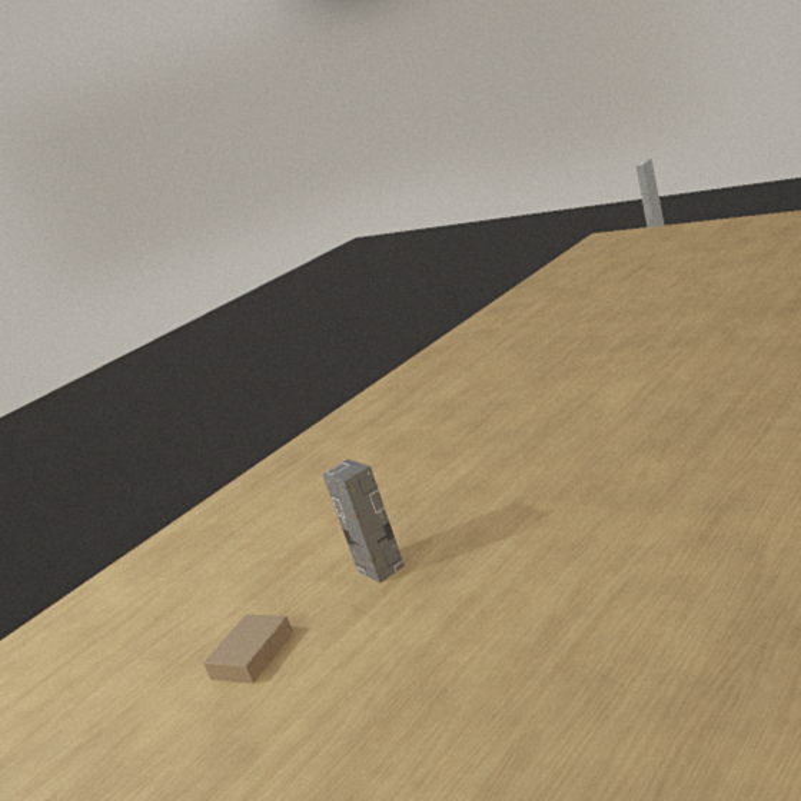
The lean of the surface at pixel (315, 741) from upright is 90°.
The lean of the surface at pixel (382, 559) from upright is 0°.
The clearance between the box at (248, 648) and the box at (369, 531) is 8.9 centimeters.
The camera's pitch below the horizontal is 20°.
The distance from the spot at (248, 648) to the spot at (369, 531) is 14.6 centimeters.
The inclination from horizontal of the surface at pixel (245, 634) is 0°.
